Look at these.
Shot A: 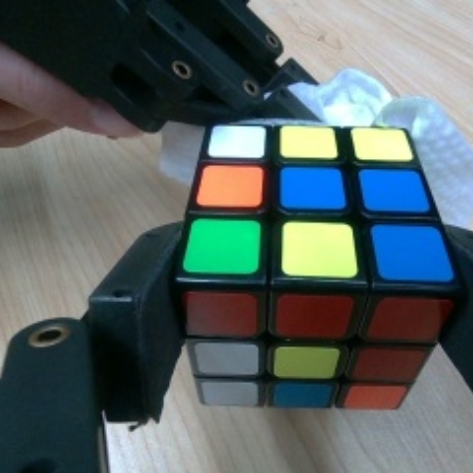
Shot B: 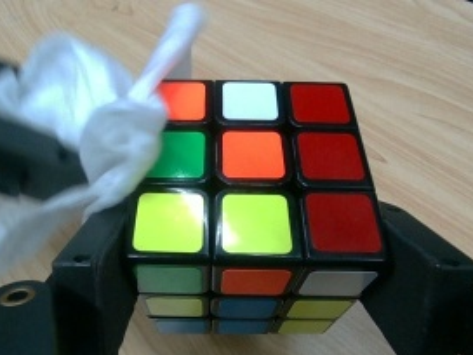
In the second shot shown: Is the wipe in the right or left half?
left

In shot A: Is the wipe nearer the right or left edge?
right

